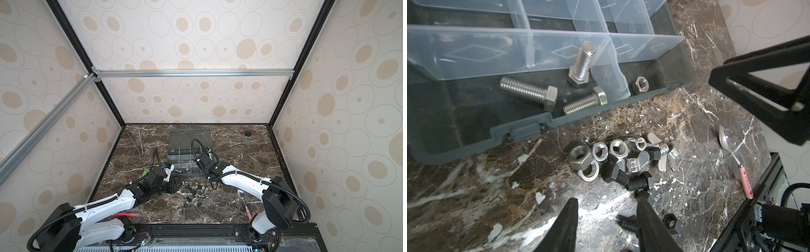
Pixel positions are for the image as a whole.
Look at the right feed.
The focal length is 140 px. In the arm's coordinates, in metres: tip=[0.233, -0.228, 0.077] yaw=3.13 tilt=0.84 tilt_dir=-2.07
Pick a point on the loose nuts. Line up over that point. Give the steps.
Loose nuts: pixel (603, 152)
Going straight down, the gripper lands at: (575, 190)
Error right in the image ≈ 0.032 m
Error up in the image ≈ 0.039 m
Image right, in the arm's axes = (cos(yaw), sin(yaw)) = (cos(3.13), sin(3.13)) = (-1.000, 0.012)
Image up, in the arm's axes = (-sin(yaw), cos(yaw)) = (-0.012, -1.000)
Move = error right * image right + error up * image up = 0.032 * (-1.000, 0.012) + 0.039 * (-0.012, -1.000) = (-0.032, -0.039) m
Target = tip + move = (0.233, -0.228) + (-0.032, -0.039) = (0.201, -0.267) m
Length of the move = sqrt((-0.032)^2 + (-0.039)^2) = 0.050 m
Lined up already (within 0.02 m)? 0.050 >= 0.02, so no
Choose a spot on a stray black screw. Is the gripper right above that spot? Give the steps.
Stray black screw: pixel (628, 224)
Going straight down, the gripper lands at: (575, 190)
Error right in the image ≈ 0.063 m
Error up in the image ≈ -0.038 m
Image right, in the arm's axes = (cos(yaw), sin(yaw)) = (cos(3.13), sin(3.13)) = (-1.000, 0.012)
Image up, in the arm's axes = (-sin(yaw), cos(yaw)) = (-0.012, -1.000)
Move = error right * image right + error up * image up = 0.063 * (-1.000, 0.012) + (-0.038) * (-0.012, -1.000) = (-0.063, 0.039) m
Target = tip + move = (0.233, -0.228) + (-0.063, 0.039) = (0.170, -0.189) m
Length of the move = sqrt((-0.063)^2 + 0.039^2) = 0.074 m
Lined up (within 0.02 m)? 0.074 >= 0.02, so no
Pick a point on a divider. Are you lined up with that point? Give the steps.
Divider: pixel (616, 72)
Going straight down, the gripper lands at: (575, 190)
Error right in the image ≈ 0.022 m
Error up in the image ≈ 0.112 m
Image right, in the arm's axes = (cos(yaw), sin(yaw)) = (cos(3.13), sin(3.13)) = (-1.000, 0.012)
Image up, in the arm's axes = (-sin(yaw), cos(yaw)) = (-0.012, -1.000)
Move = error right * image right + error up * image up = 0.022 * (-1.000, 0.012) + 0.112 * (-0.012, -1.000) = (-0.023, -0.112) m
Target = tip + move = (0.233, -0.228) + (-0.023, -0.112) = (0.210, -0.340) m
Length of the move = sqrt((-0.023)^2 + (-0.112)^2) = 0.114 m
Lined up (within 0.02 m)? 0.114 >= 0.02, so no
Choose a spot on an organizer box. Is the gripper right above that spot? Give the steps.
Organizer box: pixel (524, 128)
Going straight down, the gripper lands at: (575, 190)
Error right in the image ≈ -0.054 m
Error up in the image ≈ 0.050 m
Image right, in the arm's axes = (cos(yaw), sin(yaw)) = (cos(3.13), sin(3.13)) = (-1.000, 0.012)
Image up, in the arm's axes = (-sin(yaw), cos(yaw)) = (-0.012, -1.000)
Move = error right * image right + error up * image up = -0.054 * (-1.000, 0.012) + 0.050 * (-0.012, -1.000) = (0.053, -0.051) m
Target = tip + move = (0.233, -0.228) + (0.053, -0.051) = (0.286, -0.279) m
Length of the move = sqrt(0.053^2 + (-0.051)^2) = 0.074 m
Lined up (within 0.02 m)? 0.074 >= 0.02, so no
